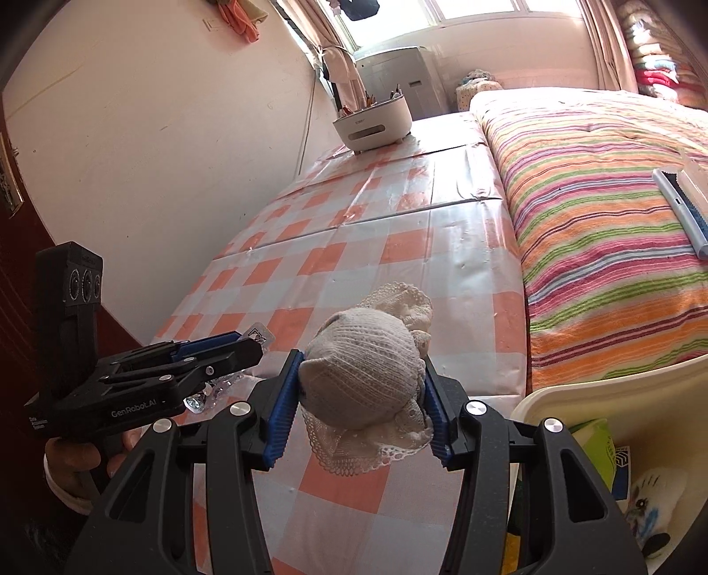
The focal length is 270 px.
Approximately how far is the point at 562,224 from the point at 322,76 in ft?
5.170

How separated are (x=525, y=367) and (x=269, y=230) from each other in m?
0.497

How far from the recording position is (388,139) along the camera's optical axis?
0.633 m

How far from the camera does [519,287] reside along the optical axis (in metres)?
0.193

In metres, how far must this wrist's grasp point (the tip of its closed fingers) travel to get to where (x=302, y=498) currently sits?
0.104

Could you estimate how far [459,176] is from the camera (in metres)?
0.363

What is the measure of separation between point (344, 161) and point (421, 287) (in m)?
0.591

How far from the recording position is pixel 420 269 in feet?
0.829

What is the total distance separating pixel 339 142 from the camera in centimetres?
137.8

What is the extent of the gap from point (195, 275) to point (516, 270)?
778 millimetres

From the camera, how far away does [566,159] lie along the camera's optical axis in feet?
0.915

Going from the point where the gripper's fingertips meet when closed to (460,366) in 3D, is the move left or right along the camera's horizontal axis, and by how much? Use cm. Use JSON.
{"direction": "right", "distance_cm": 6.8}

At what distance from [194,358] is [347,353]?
0.097 metres

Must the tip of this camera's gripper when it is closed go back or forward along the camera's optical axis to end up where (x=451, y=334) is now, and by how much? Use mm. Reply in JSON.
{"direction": "forward", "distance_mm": 57}

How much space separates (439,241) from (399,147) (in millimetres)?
453

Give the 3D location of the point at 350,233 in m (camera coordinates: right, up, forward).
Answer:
(-0.007, 0.077, 0.362)

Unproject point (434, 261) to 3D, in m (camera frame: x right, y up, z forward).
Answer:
(0.075, 0.028, 0.251)

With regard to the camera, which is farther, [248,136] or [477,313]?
[248,136]

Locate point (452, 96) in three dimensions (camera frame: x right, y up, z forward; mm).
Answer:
(830, 1675, 1795)

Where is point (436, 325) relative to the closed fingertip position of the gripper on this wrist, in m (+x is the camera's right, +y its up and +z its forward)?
(0.059, 0.010, 0.069)

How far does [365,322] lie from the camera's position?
99 mm

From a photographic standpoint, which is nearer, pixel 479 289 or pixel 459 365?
pixel 459 365

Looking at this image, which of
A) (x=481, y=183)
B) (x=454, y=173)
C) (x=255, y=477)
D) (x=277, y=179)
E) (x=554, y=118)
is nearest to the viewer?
(x=255, y=477)

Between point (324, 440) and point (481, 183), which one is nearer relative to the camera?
point (324, 440)

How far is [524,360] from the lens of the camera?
0.150 meters

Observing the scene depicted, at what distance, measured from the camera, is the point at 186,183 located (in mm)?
654

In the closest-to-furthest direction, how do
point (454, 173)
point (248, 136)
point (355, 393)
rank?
point (355, 393) < point (454, 173) < point (248, 136)
